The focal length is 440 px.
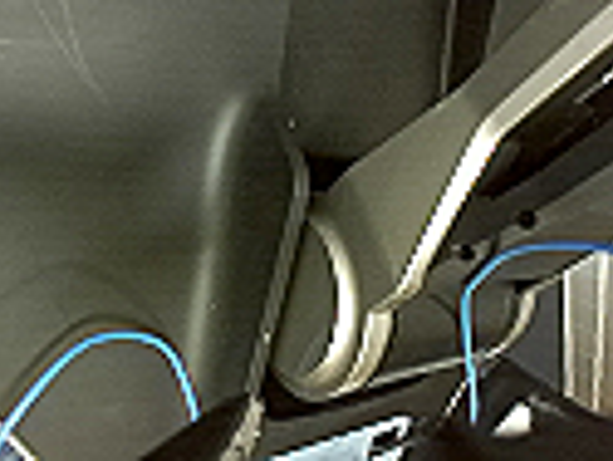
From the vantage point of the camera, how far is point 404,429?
1.450 ft

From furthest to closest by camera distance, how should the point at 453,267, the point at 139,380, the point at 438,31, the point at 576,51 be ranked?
1. the point at 438,31
2. the point at 139,380
3. the point at 453,267
4. the point at 576,51

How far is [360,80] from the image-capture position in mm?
341

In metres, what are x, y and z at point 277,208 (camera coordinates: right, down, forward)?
(-0.017, -0.012, 0.248)

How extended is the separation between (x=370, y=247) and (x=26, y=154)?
0.171 metres

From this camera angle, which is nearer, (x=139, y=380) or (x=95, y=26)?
(x=95, y=26)

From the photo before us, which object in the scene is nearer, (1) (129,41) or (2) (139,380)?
(1) (129,41)

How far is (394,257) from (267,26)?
6.03 inches

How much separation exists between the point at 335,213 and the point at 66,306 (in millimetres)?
152

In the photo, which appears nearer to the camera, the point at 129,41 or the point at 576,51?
the point at 576,51

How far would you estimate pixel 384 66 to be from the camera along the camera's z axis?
13.93 inches

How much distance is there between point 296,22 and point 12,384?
27.6 centimetres

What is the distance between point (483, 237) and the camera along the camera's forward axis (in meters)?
0.197

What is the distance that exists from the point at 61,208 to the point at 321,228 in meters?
0.134

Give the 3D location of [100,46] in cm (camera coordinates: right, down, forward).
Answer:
(-9.9, -8.9, 21.2)

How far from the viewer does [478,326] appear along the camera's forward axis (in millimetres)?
295

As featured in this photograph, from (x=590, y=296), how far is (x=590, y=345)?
0.946 ft

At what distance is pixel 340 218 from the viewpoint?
240 millimetres

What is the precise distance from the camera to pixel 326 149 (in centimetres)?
33.5

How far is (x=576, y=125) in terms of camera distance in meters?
0.247

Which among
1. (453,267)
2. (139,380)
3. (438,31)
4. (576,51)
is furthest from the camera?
(438,31)

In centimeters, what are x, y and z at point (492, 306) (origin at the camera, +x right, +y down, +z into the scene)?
(12.5, 5.1, 29.2)

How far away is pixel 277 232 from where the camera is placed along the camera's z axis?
249 millimetres
